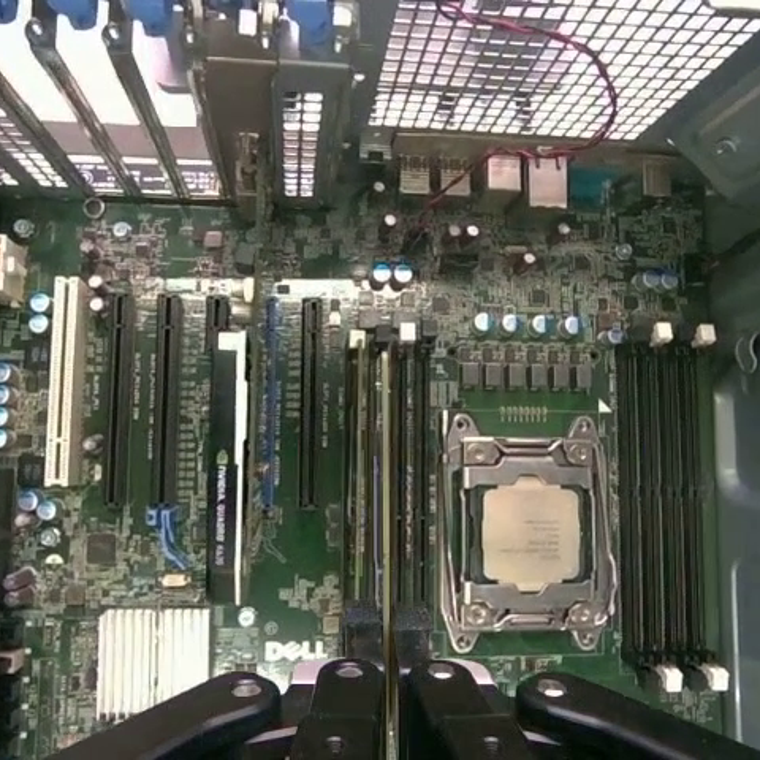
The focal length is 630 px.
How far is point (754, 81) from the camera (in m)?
0.206
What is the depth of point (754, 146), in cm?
22.1
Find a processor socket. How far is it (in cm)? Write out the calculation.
Position in the image: (531, 531)
Opposite edges: (524, 439), (529, 629)
Apparent size = sqrt((529 - 524)**2 + (629 - 439)**2) = 190 px
Real size ~ 8.2 cm
Distance = focal length * real size / apparent size = 630 * 8.2 / 190 = 27.2 cm
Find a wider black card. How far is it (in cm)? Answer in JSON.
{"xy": [225, 461], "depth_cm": 20.2}
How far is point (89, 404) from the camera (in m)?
0.265
